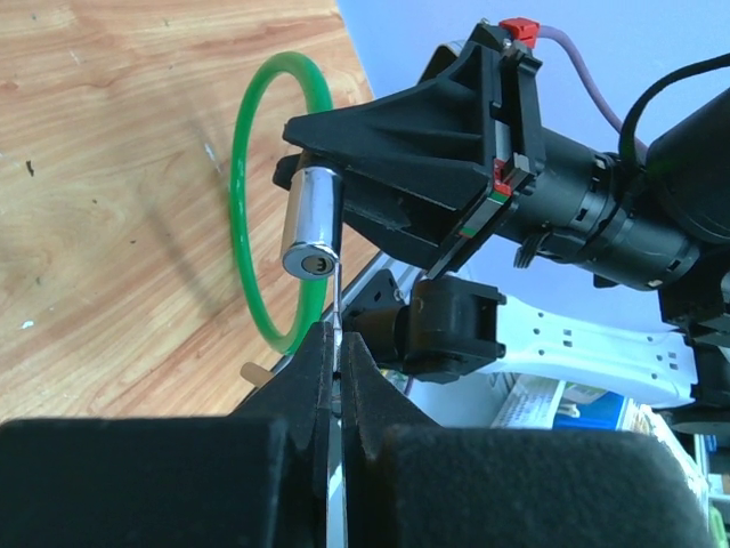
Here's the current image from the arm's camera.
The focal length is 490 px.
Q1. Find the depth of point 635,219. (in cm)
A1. about 23.6 cm

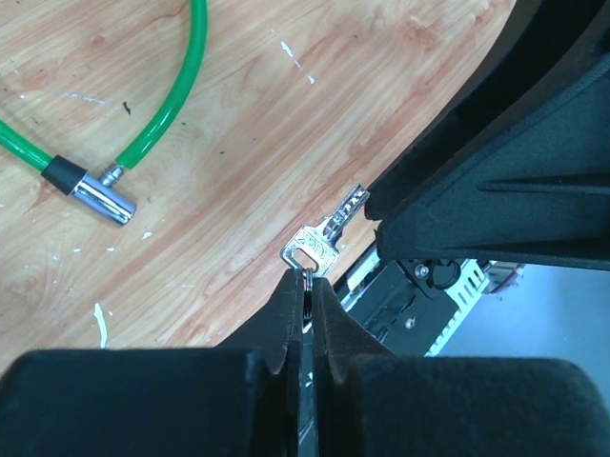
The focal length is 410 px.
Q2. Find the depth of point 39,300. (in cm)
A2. about 27.5 cm

